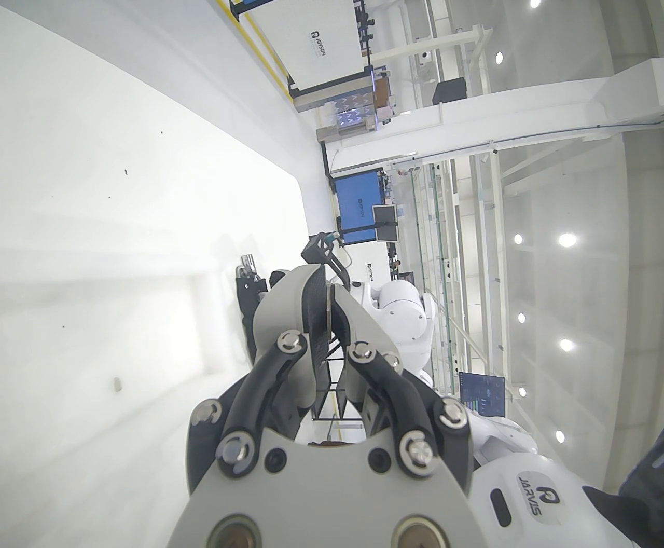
estimated depth of the spot at (586, 369): 319 centimetres
how much farther the spot at (517, 261) is than the spot at (235, 106): 239 centimetres
the spot at (267, 233) depth estimate: 56 centimetres
